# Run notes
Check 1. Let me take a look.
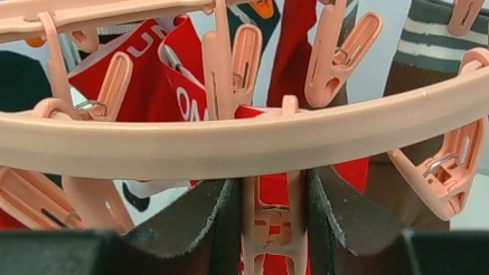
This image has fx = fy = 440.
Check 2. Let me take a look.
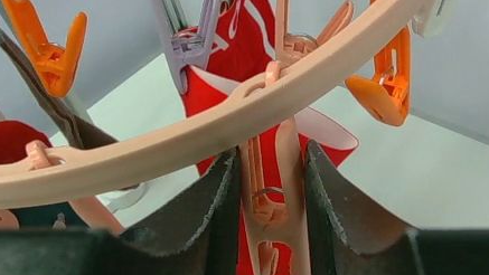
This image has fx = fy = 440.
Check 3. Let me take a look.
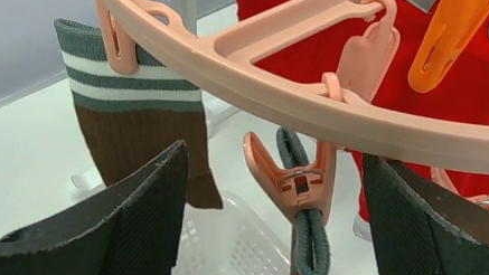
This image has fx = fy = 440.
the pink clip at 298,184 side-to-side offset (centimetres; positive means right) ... 0.9
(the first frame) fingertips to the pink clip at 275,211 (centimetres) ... 2.2
